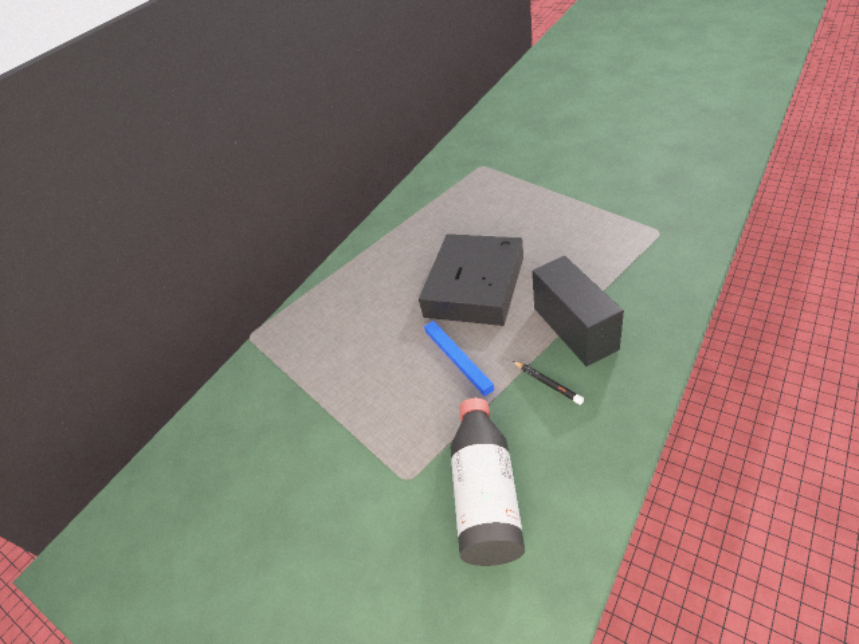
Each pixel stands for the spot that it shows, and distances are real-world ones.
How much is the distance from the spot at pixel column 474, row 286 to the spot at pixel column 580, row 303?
around 14 cm

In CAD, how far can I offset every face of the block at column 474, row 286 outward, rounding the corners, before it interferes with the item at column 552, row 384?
around 6 cm

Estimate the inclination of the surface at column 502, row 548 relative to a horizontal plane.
around 90 degrees

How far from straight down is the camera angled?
around 44 degrees

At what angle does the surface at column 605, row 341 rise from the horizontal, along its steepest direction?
around 90 degrees

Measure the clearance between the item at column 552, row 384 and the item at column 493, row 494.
around 7 cm

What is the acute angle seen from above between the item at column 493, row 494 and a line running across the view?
around 87 degrees

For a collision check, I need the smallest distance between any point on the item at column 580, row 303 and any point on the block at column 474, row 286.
around 3 cm

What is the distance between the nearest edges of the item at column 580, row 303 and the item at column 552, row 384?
around 4 cm

